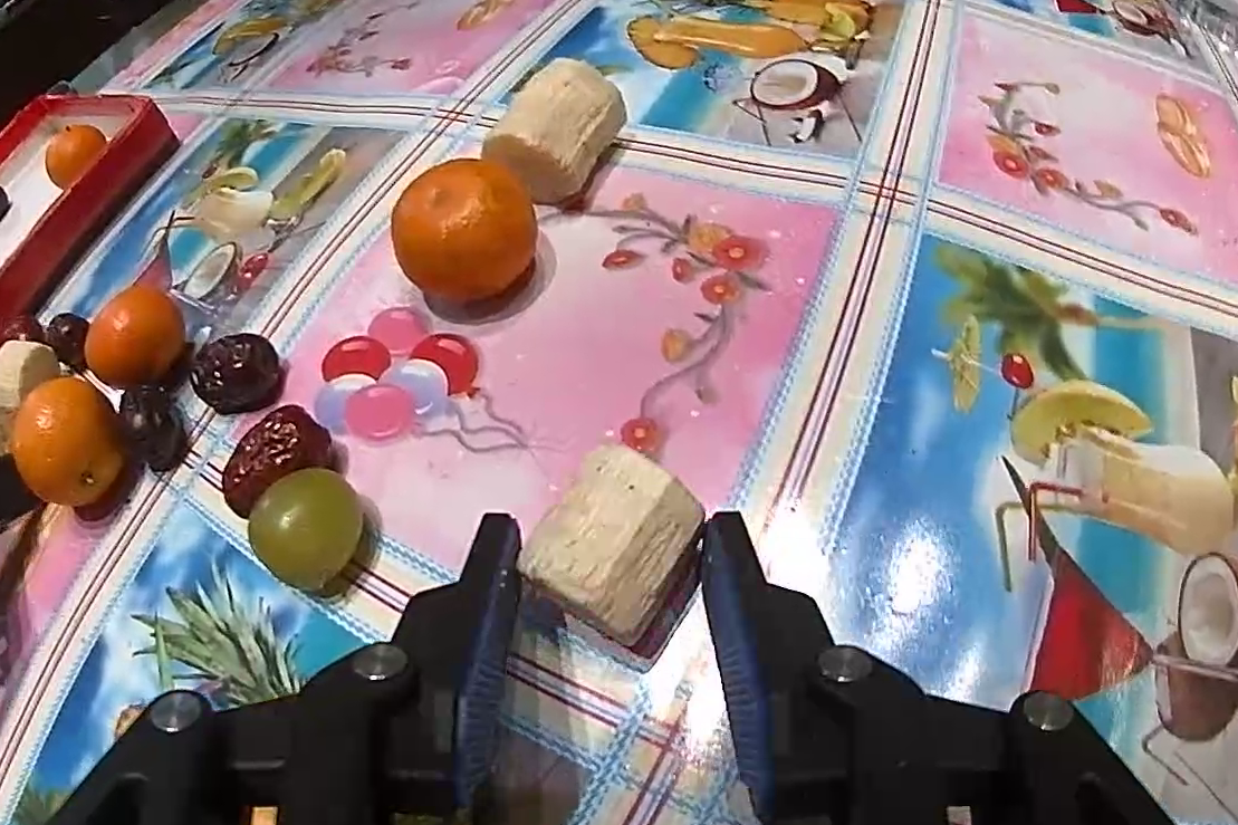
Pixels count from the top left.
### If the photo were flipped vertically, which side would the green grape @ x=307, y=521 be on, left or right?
left

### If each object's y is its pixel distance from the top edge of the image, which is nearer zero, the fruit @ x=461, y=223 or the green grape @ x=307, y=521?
the fruit

